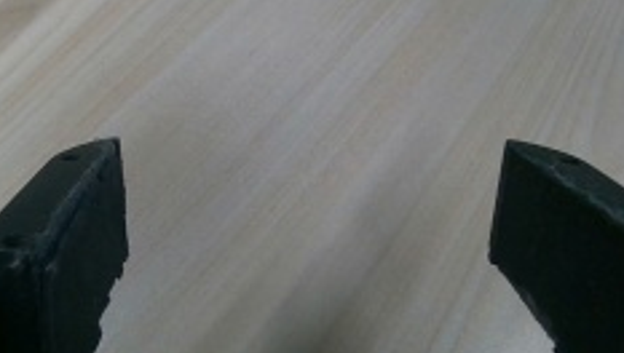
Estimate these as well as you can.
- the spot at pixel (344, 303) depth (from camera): 14.7 centimeters
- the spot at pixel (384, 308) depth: 14.7 centimeters
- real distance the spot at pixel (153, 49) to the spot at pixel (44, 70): 3.3 centimeters
